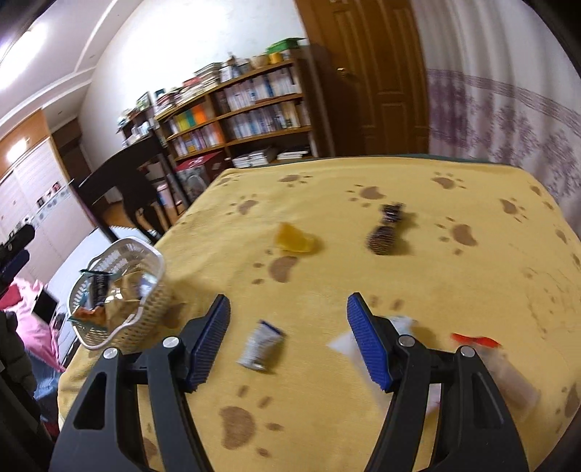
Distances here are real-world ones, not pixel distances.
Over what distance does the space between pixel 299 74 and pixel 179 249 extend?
56.49 inches

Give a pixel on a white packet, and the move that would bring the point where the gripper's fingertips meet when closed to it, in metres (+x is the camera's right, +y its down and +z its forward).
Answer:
(345, 343), offset (0.042, 0.044, 0.026)

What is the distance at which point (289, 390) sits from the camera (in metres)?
0.164

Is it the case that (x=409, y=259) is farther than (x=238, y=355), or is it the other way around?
(x=409, y=259)

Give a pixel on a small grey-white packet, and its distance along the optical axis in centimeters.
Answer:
(261, 344), 19.3 centimeters

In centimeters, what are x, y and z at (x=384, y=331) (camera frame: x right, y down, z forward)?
(3.9, 3.8, 8.1)

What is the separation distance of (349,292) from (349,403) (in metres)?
0.116

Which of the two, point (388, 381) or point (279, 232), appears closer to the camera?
point (388, 381)

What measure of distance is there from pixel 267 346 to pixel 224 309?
0.357 ft

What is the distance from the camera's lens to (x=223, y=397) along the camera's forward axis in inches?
6.63

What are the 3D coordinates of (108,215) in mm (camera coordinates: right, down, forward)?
(-3897, -507, 3618)

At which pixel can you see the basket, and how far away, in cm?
(155, 292), 21.7 cm

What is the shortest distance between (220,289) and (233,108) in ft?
5.778

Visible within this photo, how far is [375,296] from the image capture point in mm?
213

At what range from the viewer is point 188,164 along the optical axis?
1.837 metres

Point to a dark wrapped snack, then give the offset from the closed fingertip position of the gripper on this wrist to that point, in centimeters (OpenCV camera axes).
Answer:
[386, 228], offset (11.6, -4.9, 12.0)

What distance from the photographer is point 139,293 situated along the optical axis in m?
0.244

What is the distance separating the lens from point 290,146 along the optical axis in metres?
1.751

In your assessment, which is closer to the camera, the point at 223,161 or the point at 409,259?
the point at 409,259

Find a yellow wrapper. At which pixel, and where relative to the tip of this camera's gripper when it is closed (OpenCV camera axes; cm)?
(296, 241), offset (0.8, -3.4, 15.1)

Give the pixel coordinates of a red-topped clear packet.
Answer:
[500,367]

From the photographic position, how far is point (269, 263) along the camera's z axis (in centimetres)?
28.8

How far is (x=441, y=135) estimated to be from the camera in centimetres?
101.7
